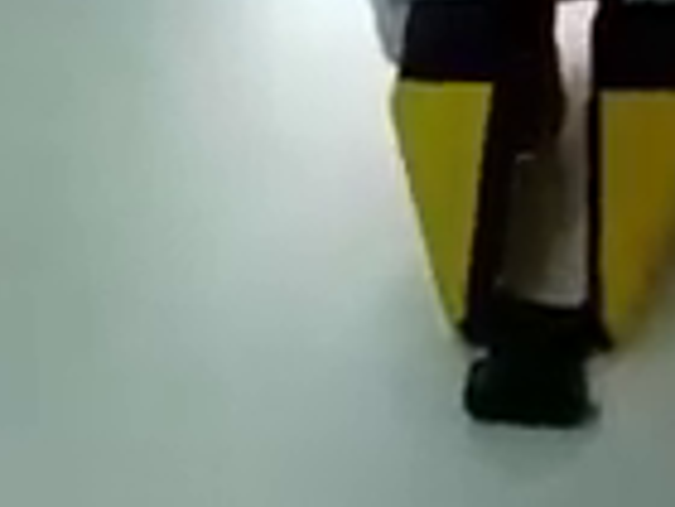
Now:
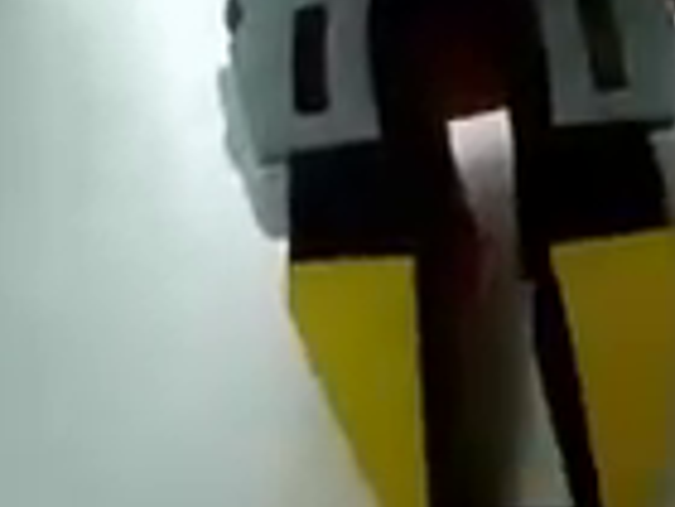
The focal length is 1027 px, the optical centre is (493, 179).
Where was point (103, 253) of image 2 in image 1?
[208, 139]
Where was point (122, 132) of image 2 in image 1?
[231, 31]
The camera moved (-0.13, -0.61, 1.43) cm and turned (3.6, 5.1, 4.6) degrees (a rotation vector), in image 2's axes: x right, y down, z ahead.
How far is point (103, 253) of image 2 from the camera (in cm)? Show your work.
In image 1: (208, 139)
Lens distortion: too large to triangulate
Depth by eye ≈ 25.4 cm
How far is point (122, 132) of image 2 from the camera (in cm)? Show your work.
In image 1: (231, 31)
Lens distortion: too large to triangulate
Depth by eye ≈ 33.1 cm
